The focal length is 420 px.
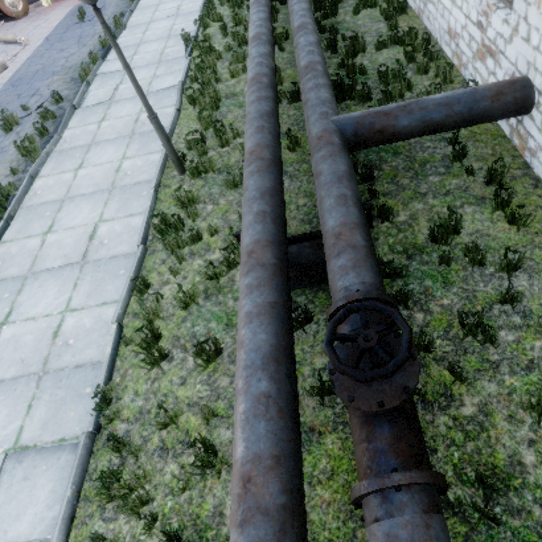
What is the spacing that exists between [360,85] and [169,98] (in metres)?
4.96

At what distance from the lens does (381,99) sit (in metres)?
8.08

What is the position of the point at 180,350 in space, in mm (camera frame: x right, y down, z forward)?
(-1167, 1042, 5954)

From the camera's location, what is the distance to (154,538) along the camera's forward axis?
4.62 meters

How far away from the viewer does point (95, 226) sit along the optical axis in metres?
8.24

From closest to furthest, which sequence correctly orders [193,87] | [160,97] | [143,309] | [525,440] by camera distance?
[525,440], [143,309], [193,87], [160,97]

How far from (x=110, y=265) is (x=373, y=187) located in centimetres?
459

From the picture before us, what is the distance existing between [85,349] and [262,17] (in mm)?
8158

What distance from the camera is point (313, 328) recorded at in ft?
18.3

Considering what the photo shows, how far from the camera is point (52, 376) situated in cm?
630

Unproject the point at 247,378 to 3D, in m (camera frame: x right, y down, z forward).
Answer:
(-0.18, 0.95, 3.95)

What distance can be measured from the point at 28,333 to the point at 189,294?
266 cm

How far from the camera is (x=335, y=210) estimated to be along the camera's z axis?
16.4 feet

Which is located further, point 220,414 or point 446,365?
point 220,414

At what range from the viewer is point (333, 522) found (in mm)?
4194

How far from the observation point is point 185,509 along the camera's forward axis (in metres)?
4.70

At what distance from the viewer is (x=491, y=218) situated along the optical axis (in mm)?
5853

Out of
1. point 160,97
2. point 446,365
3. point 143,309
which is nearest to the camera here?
point 446,365

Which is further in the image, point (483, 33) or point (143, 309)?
point (483, 33)

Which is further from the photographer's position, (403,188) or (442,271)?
(403,188)

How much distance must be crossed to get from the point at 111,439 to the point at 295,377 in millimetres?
2357

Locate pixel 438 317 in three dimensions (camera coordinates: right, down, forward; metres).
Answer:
(2.11, 0.58, 5.15)

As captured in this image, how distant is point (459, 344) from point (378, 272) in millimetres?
1449
